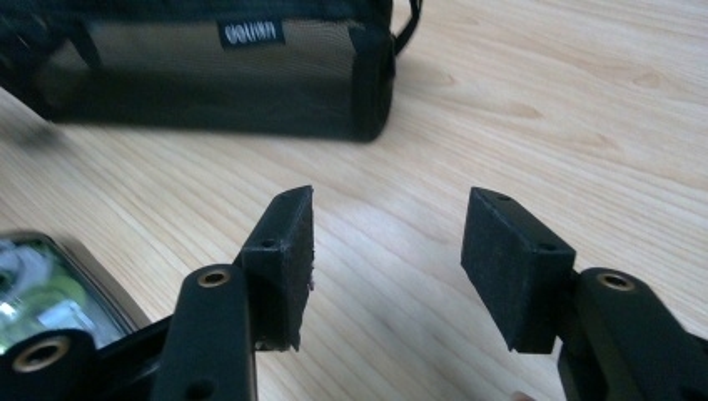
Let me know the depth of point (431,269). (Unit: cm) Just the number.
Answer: 14.7
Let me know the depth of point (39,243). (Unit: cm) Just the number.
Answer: 15.3
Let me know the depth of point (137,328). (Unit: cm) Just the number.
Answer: 13.8
